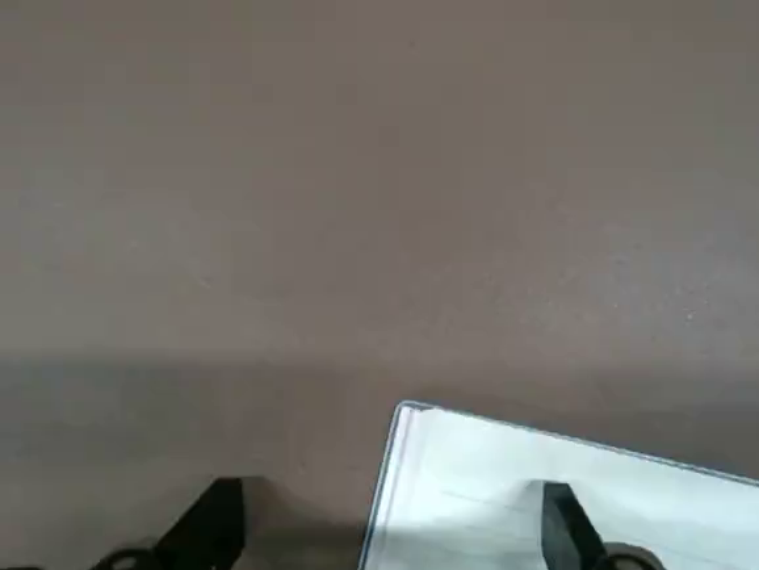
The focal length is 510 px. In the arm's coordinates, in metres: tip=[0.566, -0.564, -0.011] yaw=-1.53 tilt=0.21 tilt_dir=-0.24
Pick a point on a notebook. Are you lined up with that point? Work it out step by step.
Notebook: pixel (451, 557)
Spot straight below the gripper: (395, 487)
Offset right in the image ≈ 0.015 m
Offset up in the image ≈ -0.017 m
Image right, in the arm's axes = (cos(yaw), sin(yaw)) = (cos(-1.53), sin(-1.53)) = (0.041, -0.999)
Image up, in the arm's axes = (-sin(yaw), cos(yaw)) = (0.999, 0.041)
Move = offset right * image right + offset up * image up = 0.015 * (0.041, -0.999) + (-0.017) * (0.999, 0.041) = (-0.016, -0.016) m
New position = tip + move = (0.566, -0.564) + (-0.016, -0.016) = (0.550, -0.580) m
Distance to move = sqrt((-0.016)^2 + (-0.016)^2) = 0.023 m
Lined up (within 0.02 m)? 0.023 >= 0.02, so no
